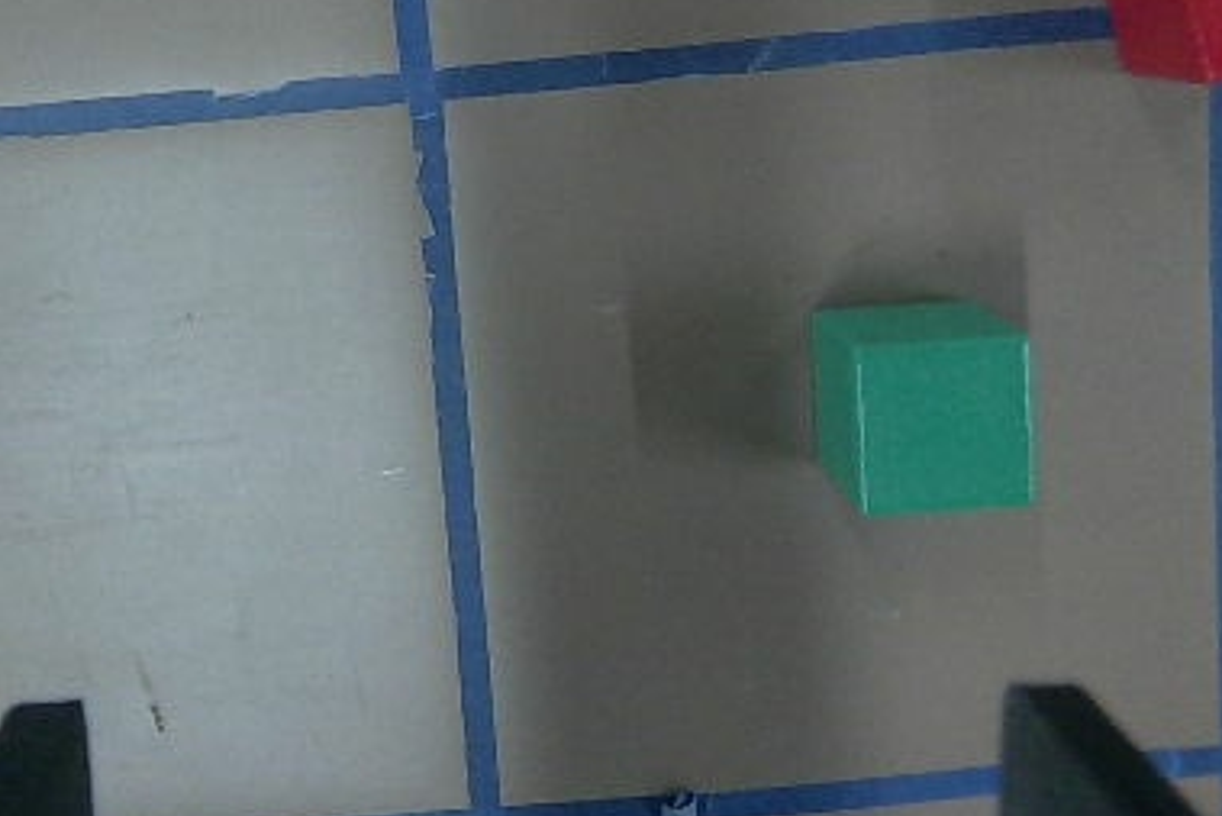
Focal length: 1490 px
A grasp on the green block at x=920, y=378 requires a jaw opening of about 6.0 cm.
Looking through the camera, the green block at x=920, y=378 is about 41.1 cm away.
